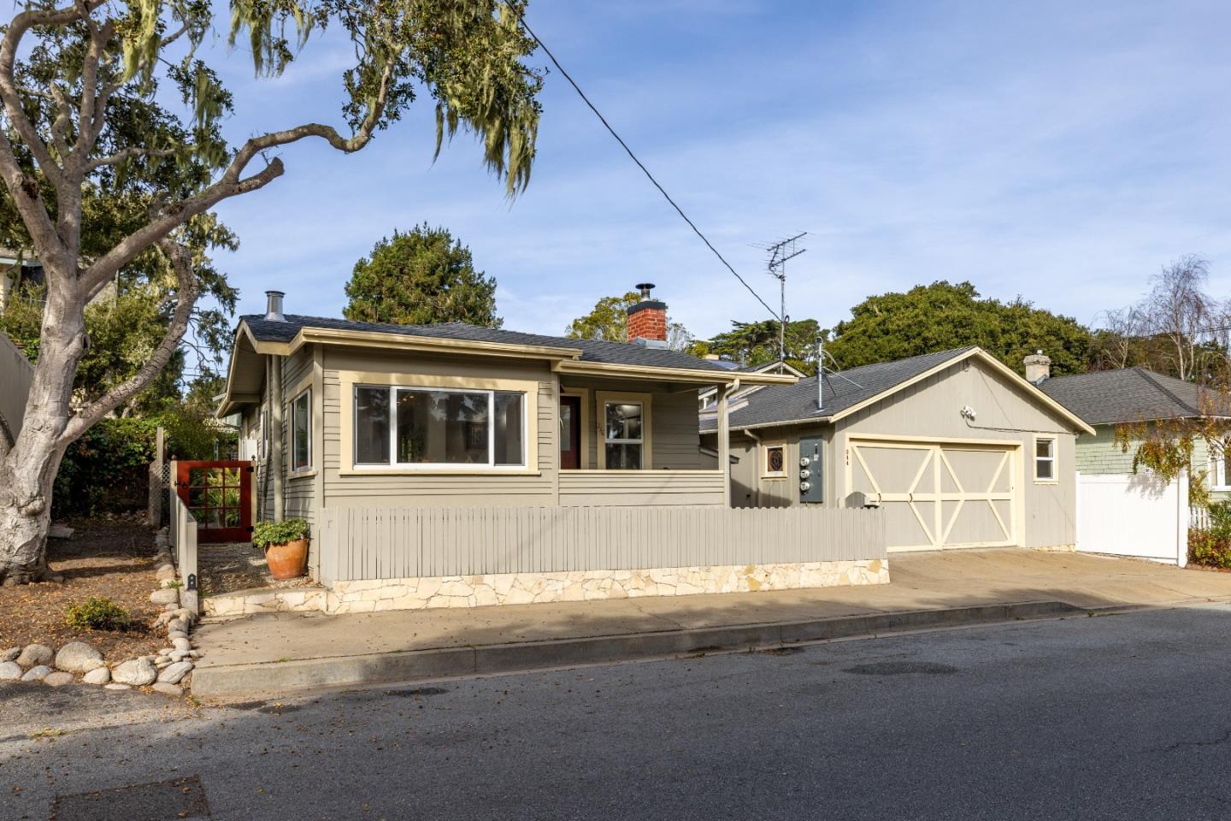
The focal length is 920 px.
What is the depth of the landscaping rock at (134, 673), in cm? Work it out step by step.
Edges: (111, 677), (157, 669)
Actual span ≈ 39.1 cm
Apparent span = √((157 − 111)² + (677 − 669)²) = 47 px
Depth = focal length × actual span / apparent span = 920 × 39.1 / 47 = 765.4 cm
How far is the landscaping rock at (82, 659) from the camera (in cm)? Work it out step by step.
Edges: (54, 657), (103, 659)
Actual span ≈ 41.3 cm
Apparent span = √((103 − 54)² + (659 − 657)²) = 49 px
Depth = focal length × actual span / apparent span = 920 × 41.3 / 49 = 775.4 cm
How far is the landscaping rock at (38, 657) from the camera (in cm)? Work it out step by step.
Edges: (18, 657), (53, 657)
Actual span ≈ 30.4 cm
Apparent span = 53 − 18 = 35 px
Depth = focal length × actual span / apparent span = 920 × 30.4 / 35 = 799.1 cm
